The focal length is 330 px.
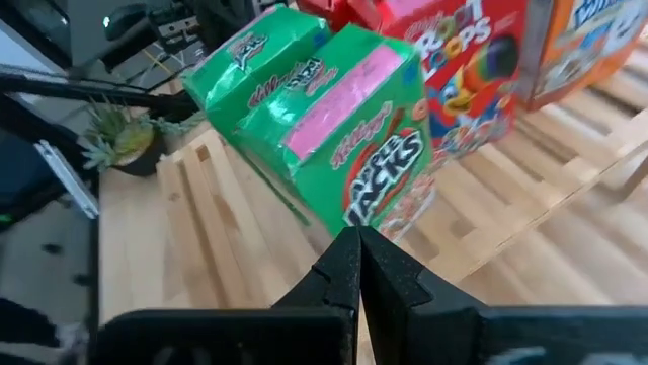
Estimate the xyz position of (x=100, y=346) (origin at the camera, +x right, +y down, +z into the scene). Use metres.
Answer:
(-0.026, 0.018, 0.037)

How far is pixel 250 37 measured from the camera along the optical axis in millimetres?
166

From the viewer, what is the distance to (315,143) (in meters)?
0.12

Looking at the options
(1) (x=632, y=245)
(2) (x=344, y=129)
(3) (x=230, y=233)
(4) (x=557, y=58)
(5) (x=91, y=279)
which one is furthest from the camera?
(5) (x=91, y=279)

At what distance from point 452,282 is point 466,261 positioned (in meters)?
0.01

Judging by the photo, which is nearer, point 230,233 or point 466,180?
point 466,180

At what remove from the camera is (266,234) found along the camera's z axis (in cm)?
25.2

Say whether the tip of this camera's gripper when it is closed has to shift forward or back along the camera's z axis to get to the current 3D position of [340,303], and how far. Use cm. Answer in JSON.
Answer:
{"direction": "back", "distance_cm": 4.9}

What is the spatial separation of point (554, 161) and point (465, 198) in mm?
61

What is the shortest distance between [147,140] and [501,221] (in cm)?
55.6

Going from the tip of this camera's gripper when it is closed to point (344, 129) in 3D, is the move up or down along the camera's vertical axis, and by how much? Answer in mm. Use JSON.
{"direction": "up", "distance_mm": 39}

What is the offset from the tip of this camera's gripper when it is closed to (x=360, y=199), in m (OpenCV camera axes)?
(0.005, -0.011, 0.044)

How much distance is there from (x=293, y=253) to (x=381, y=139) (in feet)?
0.41

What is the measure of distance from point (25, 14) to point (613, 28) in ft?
12.88

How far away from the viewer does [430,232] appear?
0.21 m

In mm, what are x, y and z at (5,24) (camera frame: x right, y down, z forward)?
(-2600, -1280, 2647)

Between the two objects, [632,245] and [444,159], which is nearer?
[444,159]

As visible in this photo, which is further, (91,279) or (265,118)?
(91,279)

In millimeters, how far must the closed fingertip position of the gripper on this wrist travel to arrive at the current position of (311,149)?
35

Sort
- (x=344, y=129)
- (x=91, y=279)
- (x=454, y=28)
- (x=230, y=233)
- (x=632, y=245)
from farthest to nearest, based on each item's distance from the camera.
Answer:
(x=91, y=279), (x=632, y=245), (x=230, y=233), (x=454, y=28), (x=344, y=129)

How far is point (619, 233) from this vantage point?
1.075 ft

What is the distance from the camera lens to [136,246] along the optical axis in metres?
0.53

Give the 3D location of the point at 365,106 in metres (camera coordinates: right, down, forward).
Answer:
(0.014, -0.029, 0.123)

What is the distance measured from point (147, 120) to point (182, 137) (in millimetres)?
67

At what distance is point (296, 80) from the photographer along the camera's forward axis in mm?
130

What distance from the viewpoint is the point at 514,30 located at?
16.2 centimetres

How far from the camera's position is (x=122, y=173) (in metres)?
0.64
